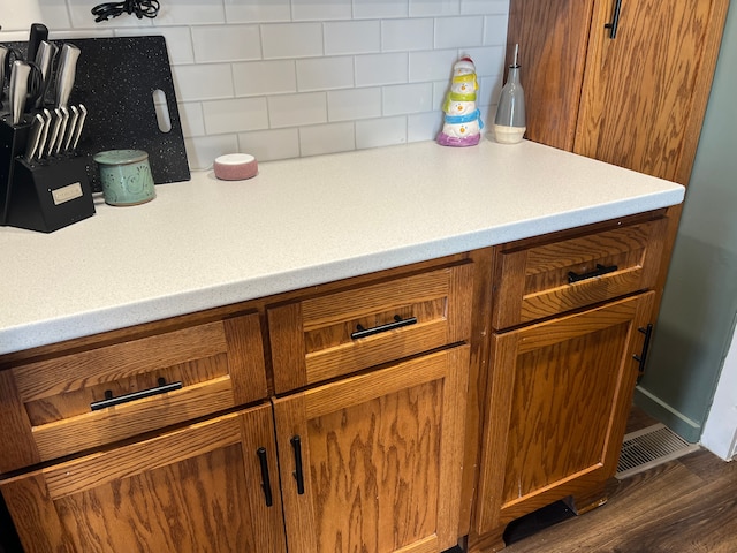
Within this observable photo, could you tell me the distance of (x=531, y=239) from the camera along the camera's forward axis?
1159 mm

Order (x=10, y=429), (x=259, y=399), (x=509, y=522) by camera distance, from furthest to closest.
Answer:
(x=509, y=522) > (x=259, y=399) > (x=10, y=429)

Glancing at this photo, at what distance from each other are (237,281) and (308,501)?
1.67 ft

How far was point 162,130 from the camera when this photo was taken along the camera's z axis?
1.38 m

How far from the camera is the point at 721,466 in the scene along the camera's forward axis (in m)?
1.84

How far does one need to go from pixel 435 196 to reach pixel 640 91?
0.69 m

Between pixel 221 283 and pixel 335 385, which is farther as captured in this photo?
pixel 335 385

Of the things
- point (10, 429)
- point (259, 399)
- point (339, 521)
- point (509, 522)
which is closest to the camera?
point (10, 429)

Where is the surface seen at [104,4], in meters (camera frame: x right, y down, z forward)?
(-0.55, -0.56, 1.24)

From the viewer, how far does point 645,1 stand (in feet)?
4.67

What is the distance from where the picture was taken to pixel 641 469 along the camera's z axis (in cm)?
183

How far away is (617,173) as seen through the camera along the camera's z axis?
1361 mm

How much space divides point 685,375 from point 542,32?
1167 millimetres

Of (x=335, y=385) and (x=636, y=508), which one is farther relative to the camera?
(x=636, y=508)

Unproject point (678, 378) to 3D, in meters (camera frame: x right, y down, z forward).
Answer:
(1.01, 0.33, 1.96)

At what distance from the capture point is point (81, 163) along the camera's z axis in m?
1.14

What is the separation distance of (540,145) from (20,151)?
121cm

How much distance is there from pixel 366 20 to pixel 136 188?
704 millimetres

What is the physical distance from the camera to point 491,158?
4.96ft

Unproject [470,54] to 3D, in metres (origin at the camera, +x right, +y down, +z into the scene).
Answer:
(0.28, -0.61, 1.64)

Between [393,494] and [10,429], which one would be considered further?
[393,494]

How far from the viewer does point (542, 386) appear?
1.35 meters

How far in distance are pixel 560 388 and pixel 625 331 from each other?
8.2 inches
